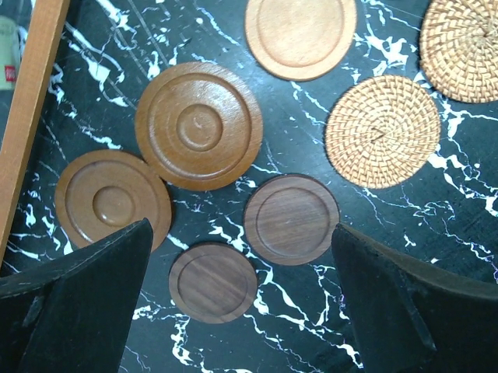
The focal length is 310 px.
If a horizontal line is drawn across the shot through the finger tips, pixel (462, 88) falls above it.
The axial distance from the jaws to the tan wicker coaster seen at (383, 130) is 0.127 meters.
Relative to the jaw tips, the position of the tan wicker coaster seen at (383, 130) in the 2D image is higher.
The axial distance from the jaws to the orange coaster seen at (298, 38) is 0.171 meters.
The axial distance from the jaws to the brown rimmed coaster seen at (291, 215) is 0.082 meters.
